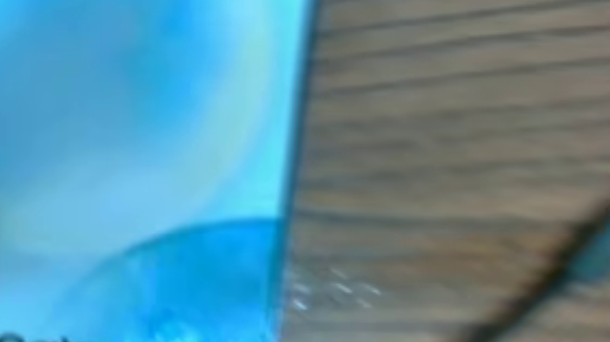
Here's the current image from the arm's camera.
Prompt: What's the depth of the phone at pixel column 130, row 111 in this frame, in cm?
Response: 15.8 centimetres.

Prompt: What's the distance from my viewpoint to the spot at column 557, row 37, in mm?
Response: 174 millimetres.

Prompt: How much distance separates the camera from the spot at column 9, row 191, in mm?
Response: 160 millimetres.

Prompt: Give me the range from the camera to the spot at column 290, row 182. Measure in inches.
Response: 6.7 inches.

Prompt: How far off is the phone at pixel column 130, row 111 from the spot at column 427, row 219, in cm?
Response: 8.0 centimetres.

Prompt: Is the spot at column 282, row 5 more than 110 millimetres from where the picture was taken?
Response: Yes.

